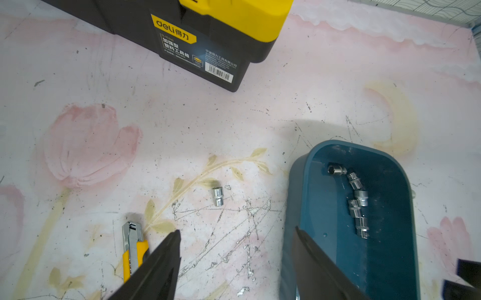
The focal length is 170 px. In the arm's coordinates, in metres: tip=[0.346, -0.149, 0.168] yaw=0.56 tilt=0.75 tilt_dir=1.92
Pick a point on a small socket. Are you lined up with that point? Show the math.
Small socket: pixel (217, 196)
Where the gripper would land if it went straight down: (216, 213)
Error right in the image: about -0.001 m
Error up in the image: about 0.022 m
Image right, in the arm's axes = (cos(yaw), sin(yaw)) = (cos(0.56), sin(0.56)) = (0.847, 0.531)
Image up, in the arm's axes = (-sin(yaw), cos(yaw)) = (-0.531, 0.847)
Move = error right * image right + error up * image up = -0.001 * (0.847, 0.531) + 0.022 * (-0.531, 0.847) = (-0.013, 0.018) m
Target = tip + move = (0.346, -0.149) + (-0.013, 0.018) = (0.333, -0.131) m
Distance to move = sqrt((-0.013)^2 + 0.018^2) = 0.022 m
Lined up (within 0.02 m)? 0.022 >= 0.02, so no
